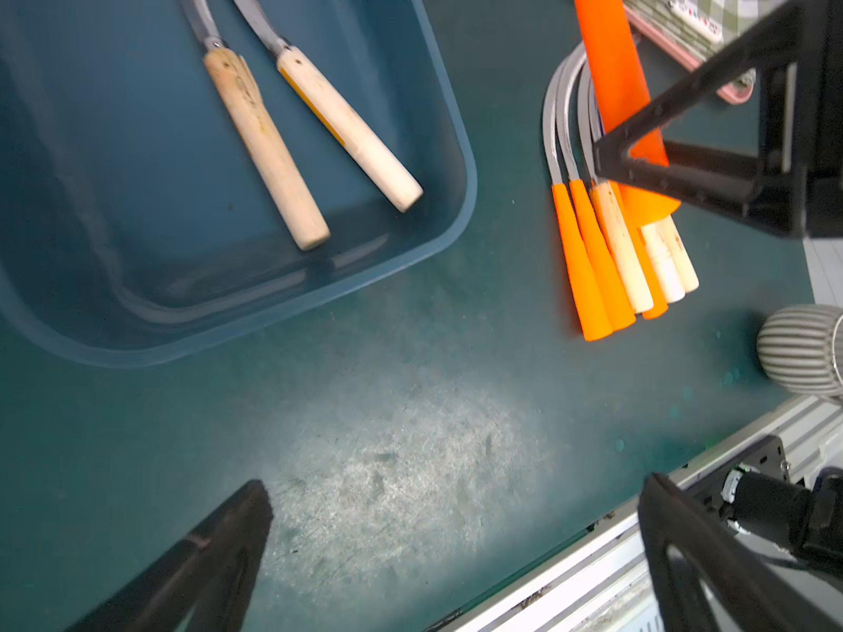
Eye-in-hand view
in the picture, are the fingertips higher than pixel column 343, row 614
yes
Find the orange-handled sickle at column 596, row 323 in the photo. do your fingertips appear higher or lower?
lower
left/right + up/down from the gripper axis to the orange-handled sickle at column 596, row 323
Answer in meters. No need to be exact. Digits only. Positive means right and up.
[0.15, -0.08]
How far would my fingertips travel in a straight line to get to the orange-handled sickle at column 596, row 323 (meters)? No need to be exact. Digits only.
0.29
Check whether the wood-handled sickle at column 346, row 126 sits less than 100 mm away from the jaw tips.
no
